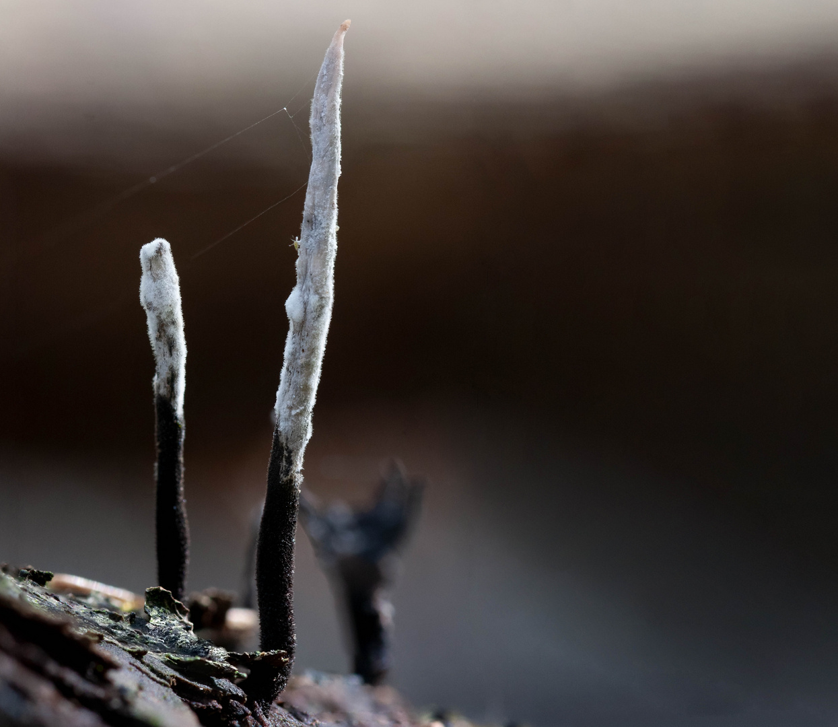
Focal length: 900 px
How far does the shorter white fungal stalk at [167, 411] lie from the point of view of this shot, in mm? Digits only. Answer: 60
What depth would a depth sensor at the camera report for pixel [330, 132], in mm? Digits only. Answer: 52
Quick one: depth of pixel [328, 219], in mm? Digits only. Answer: 53
